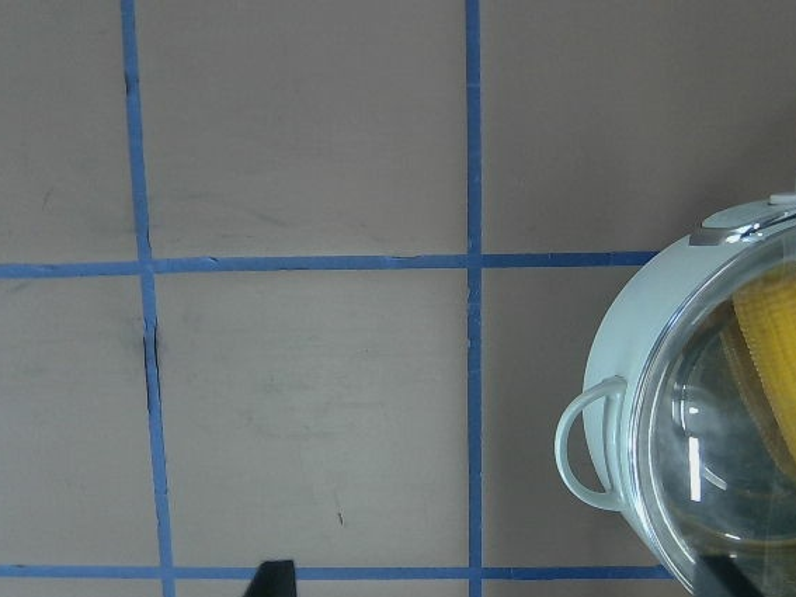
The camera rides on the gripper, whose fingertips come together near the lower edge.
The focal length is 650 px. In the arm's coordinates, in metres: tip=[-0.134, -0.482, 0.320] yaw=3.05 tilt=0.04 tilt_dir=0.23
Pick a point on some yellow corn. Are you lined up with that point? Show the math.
Yellow corn: pixel (782, 309)
Going straight down, the gripper lands at: (472, 365)
Gap right in the image: about 0.176 m
Gap up in the image: about 0.047 m
Image right, in the arm's axes = (cos(yaw), sin(yaw)) = (cos(3.05), sin(3.05)) = (-0.996, 0.091)
Image up, in the arm's axes = (-sin(yaw), cos(yaw)) = (-0.091, -0.996)
Move = gap right * image right + gap up * image up = 0.176 * (-0.996, 0.091) + 0.047 * (-0.091, -0.996) = (-0.180, -0.031) m
Target = tip + move = (-0.134, -0.482) + (-0.180, -0.031) = (-0.314, -0.513) m
Length of the move = sqrt((-0.180)^2 + (-0.031)^2) = 0.183 m
Lined up (within 0.02 m)? 0.183 >= 0.02, so no
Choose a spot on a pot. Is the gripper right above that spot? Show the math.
Pot: pixel (730, 403)
Going straight down, the gripper lands at: (472, 365)
Gap right in the image: about 0.171 m
Gap up in the image: about -0.019 m
Image right, in the arm's axes = (cos(yaw), sin(yaw)) = (cos(3.05), sin(3.05)) = (-0.996, 0.091)
Image up, in the arm's axes = (-sin(yaw), cos(yaw)) = (-0.091, -0.996)
Move = gap right * image right + gap up * image up = 0.171 * (-0.996, 0.091) + (-0.019) * (-0.091, -0.996) = (-0.169, 0.034) m
Target = tip + move = (-0.134, -0.482) + (-0.169, 0.034) = (-0.303, -0.448) m
Length of the move = sqrt((-0.169)^2 + 0.034^2) = 0.172 m
Lined up (within 0.02 m)? 0.172 >= 0.02, so no
